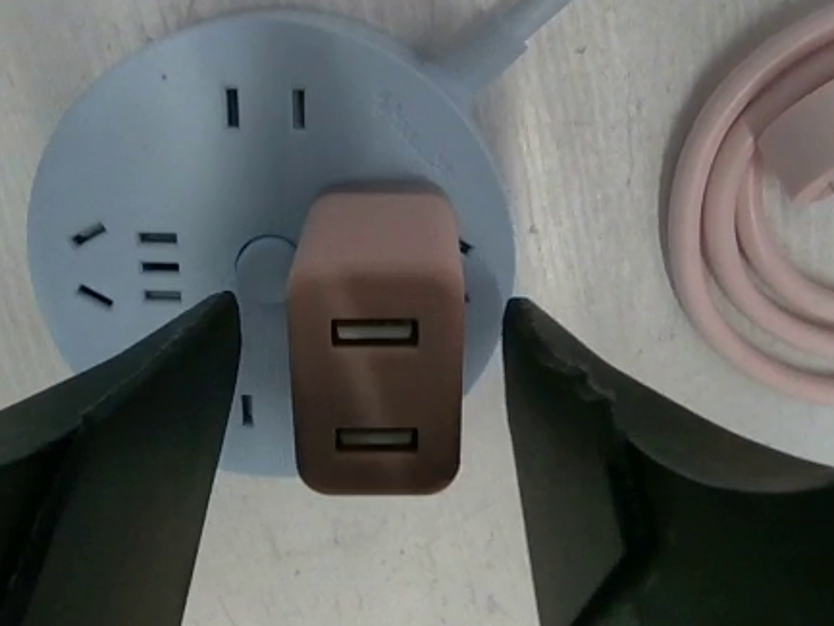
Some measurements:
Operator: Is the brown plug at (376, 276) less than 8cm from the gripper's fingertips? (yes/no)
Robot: yes
